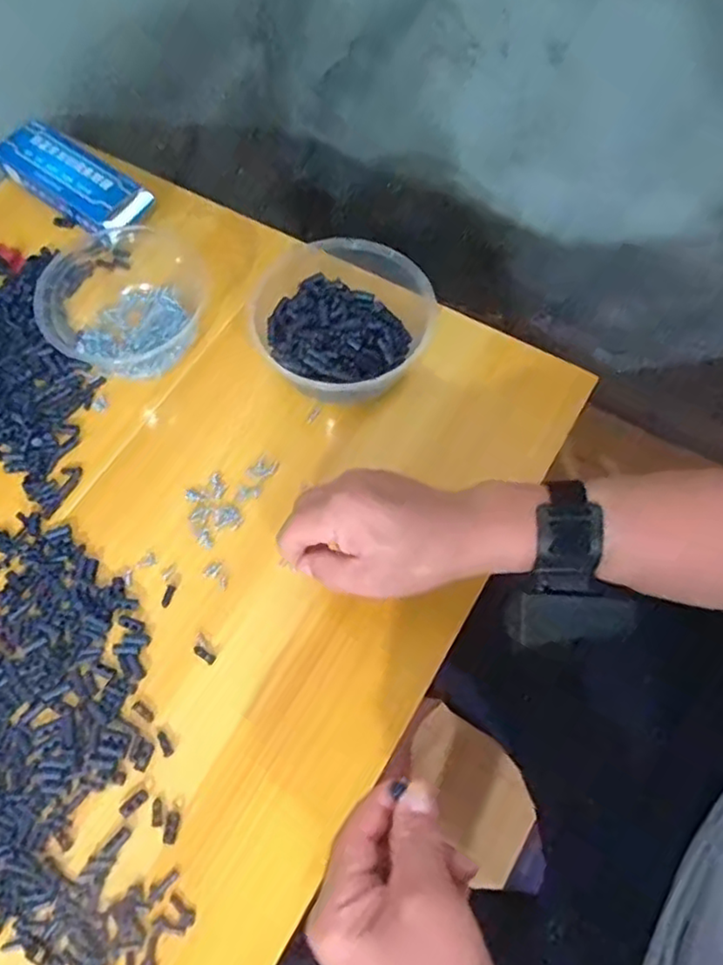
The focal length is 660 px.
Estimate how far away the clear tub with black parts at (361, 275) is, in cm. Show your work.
Edge pixels: (250, 318), (437, 318)
True span ~ 15.0 cm
Span in pixels = 437 - 250 = 187 px
Depth = focal length * true span / span in pixels = 660 * 15.0 / 187 = 52.9 cm
